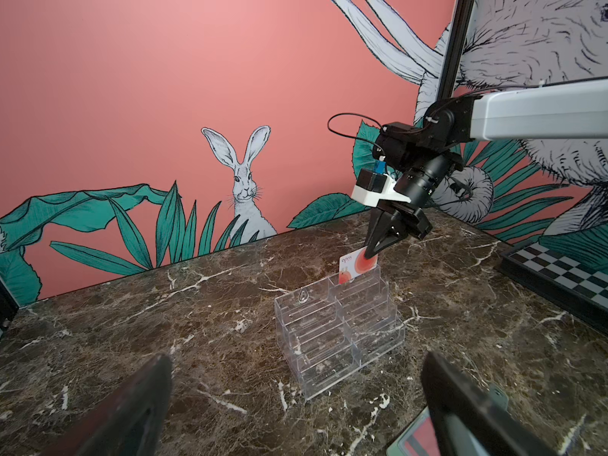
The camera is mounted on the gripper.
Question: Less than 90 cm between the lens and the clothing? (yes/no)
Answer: I can't tell, because I don't see any clothing.

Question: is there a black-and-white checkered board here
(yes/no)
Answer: Yes.

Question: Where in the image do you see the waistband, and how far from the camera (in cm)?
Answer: I can't see the waistband here.

